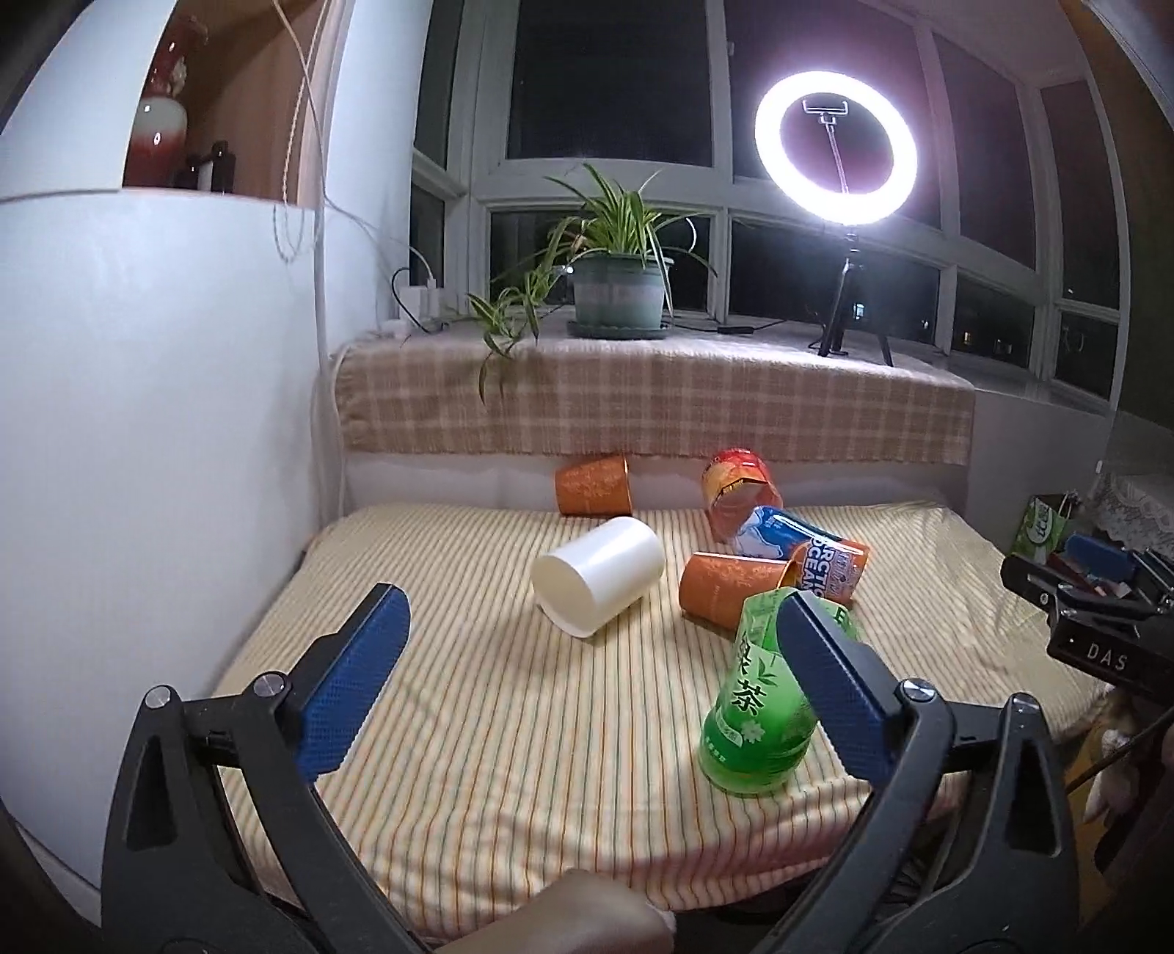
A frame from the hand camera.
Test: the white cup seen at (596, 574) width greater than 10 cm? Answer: Nope.
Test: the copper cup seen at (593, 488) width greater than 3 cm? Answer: Yep.
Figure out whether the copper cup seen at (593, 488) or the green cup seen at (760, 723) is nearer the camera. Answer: The green cup is nearer.
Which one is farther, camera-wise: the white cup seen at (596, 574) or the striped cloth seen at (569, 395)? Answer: The striped cloth is the farther one.
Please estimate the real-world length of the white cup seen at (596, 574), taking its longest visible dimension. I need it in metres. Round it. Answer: Roughly 0.11 m.
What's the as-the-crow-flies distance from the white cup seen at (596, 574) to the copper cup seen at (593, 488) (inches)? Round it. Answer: It comes to 8 in.
